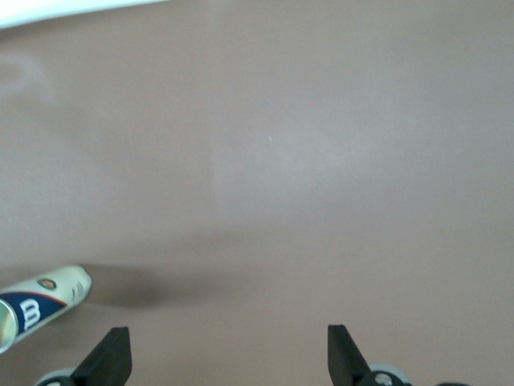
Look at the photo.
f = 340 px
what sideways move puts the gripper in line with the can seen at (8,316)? Probably 31.2 centimeters to the left.
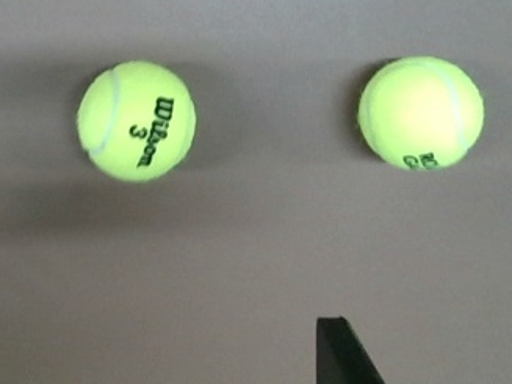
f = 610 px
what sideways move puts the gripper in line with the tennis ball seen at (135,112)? Probably 1.1 centimeters to the left.
